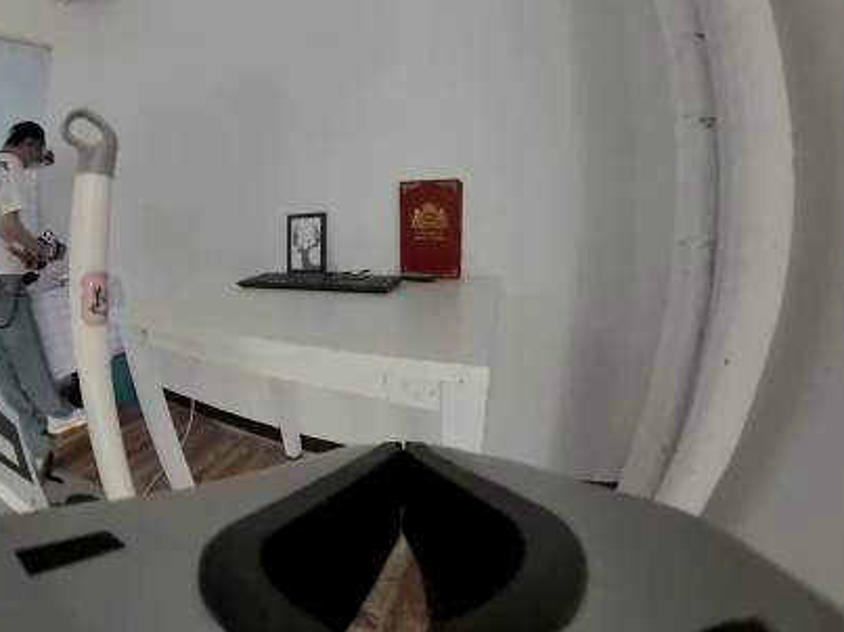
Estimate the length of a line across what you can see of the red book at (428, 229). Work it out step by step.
True span ≈ 17.5 cm
Opposite edges: (398, 229), (461, 229)
Apparent span = 461 - 398 = 63 px
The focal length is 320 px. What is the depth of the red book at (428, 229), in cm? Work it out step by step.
Depth = focal length × true span / apparent span = 320 × 17.5 / 63 = 88.9 cm
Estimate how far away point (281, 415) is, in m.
1.141
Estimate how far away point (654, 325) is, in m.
0.756
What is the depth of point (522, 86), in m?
0.742
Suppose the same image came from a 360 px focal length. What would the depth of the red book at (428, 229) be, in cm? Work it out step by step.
Depth = focal length × true span / apparent span = 360 × 17.5 / 63 = 100.0 cm
